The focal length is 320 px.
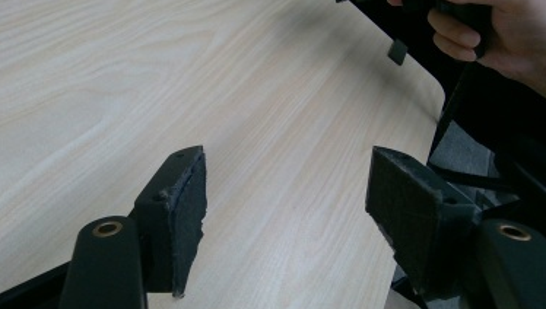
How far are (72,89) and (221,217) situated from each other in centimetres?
12.4

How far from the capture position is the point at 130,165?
0.191m

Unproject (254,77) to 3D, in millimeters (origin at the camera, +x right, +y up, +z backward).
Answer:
(-16, 66, -270)

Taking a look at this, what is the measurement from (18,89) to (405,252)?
0.713 ft

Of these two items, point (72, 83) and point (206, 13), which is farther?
point (206, 13)

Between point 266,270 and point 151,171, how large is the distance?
96mm

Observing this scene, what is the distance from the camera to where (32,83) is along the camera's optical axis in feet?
0.604

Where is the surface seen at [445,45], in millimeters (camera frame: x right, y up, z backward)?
(158, 100, -294)

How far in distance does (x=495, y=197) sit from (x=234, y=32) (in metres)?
1.604

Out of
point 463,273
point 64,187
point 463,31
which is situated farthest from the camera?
point 463,31

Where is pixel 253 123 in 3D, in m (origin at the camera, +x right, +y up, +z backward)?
(-0.016, 0.025, -0.247)

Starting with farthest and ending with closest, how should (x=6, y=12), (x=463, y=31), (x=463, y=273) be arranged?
(x=463, y=31), (x=6, y=12), (x=463, y=273)

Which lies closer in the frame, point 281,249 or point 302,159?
point 281,249

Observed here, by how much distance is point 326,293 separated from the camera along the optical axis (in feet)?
0.698

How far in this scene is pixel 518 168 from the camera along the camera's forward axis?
1.047 ft

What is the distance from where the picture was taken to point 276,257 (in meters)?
0.208

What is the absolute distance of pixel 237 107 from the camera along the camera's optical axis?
0.811 feet

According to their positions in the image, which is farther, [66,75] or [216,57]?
[216,57]

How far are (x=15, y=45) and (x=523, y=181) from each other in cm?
43.5

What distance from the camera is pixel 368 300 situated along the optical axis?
0.739 ft

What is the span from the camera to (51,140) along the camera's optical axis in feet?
0.577

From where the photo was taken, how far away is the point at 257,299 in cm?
19.1

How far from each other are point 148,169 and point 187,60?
0.322ft
